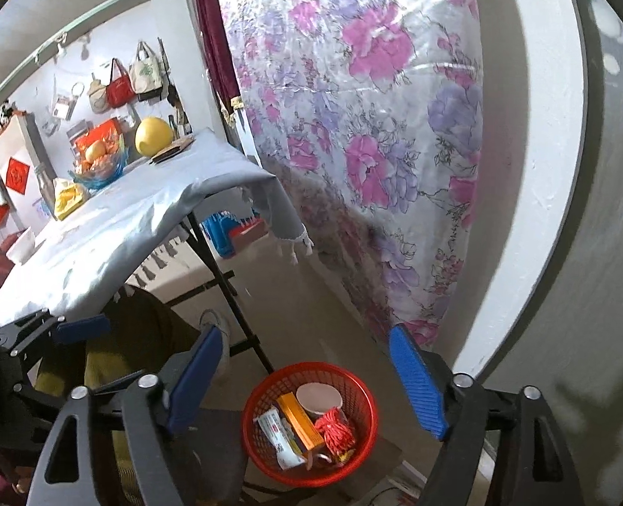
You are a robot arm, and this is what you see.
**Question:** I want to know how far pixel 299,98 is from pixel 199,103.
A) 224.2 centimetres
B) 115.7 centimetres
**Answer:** A

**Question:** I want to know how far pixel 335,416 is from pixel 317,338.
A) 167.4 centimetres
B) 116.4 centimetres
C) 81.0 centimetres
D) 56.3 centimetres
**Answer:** D

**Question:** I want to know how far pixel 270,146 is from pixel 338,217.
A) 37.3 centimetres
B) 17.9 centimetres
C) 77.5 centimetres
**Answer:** A

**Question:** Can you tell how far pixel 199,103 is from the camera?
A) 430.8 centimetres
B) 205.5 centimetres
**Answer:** B

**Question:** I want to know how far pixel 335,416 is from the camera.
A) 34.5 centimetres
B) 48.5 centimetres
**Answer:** A

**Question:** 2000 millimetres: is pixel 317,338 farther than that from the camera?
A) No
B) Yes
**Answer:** A

